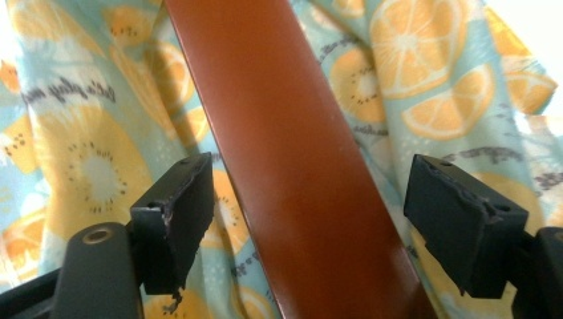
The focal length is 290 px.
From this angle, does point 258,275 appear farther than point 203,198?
Yes

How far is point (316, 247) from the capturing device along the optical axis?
10.0cm

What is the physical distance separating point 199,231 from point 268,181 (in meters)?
0.030

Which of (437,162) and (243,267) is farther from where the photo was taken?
(243,267)

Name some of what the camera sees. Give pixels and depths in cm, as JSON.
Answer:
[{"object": "cloth", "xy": [432, 65], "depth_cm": 11.4}]

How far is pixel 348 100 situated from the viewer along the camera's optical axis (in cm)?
16.7

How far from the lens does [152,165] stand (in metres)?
0.120

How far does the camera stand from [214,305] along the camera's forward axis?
13.6cm

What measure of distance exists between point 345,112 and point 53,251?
0.143 metres

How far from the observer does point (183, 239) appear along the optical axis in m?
0.075

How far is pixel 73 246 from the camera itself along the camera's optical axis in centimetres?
5.9

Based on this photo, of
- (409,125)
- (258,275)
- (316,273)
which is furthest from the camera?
(258,275)

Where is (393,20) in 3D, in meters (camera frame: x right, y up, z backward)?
(0.051, 0.062, -0.129)

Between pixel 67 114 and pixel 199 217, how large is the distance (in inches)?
2.08

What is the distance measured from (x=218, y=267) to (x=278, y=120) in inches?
3.20

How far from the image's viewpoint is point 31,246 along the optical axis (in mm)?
131

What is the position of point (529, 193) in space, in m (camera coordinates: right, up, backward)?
(0.076, -0.011, -0.088)

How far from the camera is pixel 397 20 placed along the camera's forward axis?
0.128 meters
